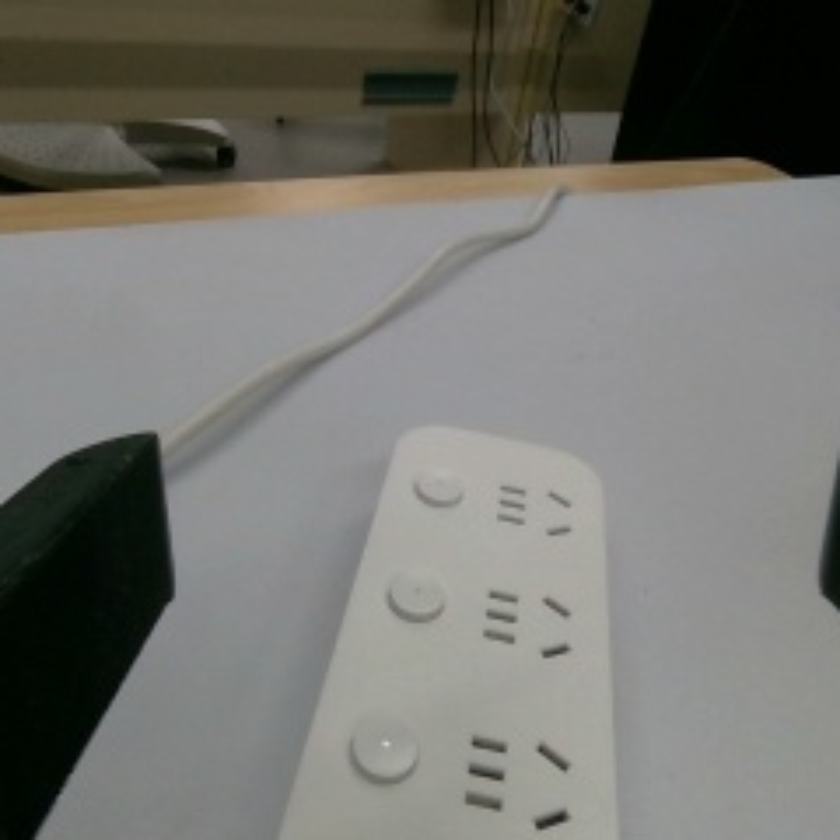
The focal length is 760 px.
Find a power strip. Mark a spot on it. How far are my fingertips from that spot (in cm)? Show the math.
Where the fingertips would meet: pixel (478, 470), depth ≈ 11.4 cm
Power strip: pixel (460, 729), depth ≈ 16.7 cm
Forward = object depth - fingertip depth = 16.7 - 11.4 = 5.3 cm
Right of the fingertips ≈ 0.1 cm
Down from the fingertips ≈ 6.1 cm
Distance = √(forward² + right² + down²) = √(5.3² + 0.1² + 6.1²) = 8.1 cm
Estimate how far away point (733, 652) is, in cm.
23.3
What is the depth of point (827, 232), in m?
0.537
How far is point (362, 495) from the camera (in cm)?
26.4
